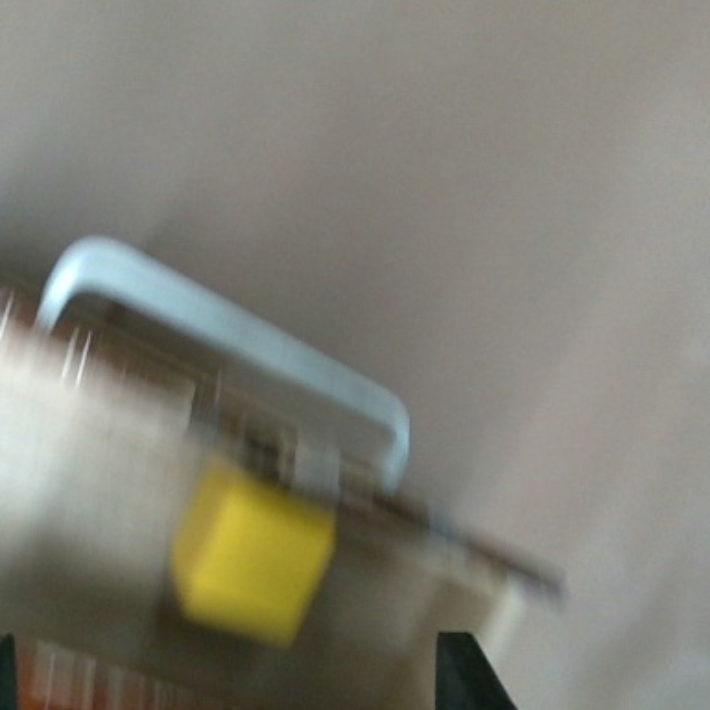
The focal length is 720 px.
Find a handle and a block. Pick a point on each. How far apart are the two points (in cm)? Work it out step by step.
Handle: at (227, 345), depth ≈ 44.1 cm
Block: at (249, 557), depth ≈ 29.5 cm
Offset across the image ≈ 9.6 cm
Depth offset = 44.1 - 29.5 = 14.6 cm
Straight-line distance = sqrt(offset across the image^2 + depth offset^2) = sqrt(9.6^2 + 14.6^2) = 17.5 cm
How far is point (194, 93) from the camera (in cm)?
41.5
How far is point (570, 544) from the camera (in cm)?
53.1
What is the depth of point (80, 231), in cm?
40.8
